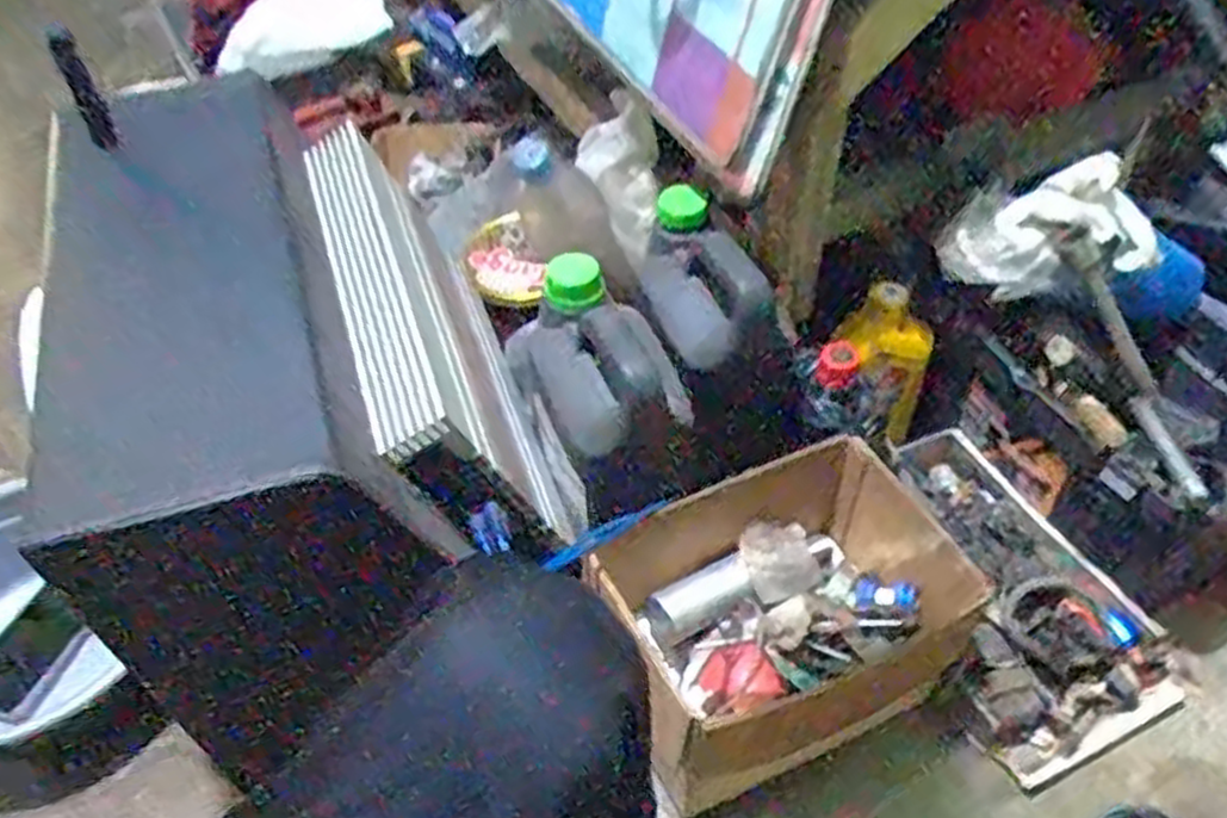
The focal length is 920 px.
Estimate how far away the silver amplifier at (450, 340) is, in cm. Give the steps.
Edge pixels: (351, 123), (505, 510)
True span ≈ 36.2 cm
Apparent span = √((505 - 351)² + (510 - 123)²) = 417 px
Depth = focal length · true span / apparent span = 920 · 36.2 / 417 = 79.9 cm
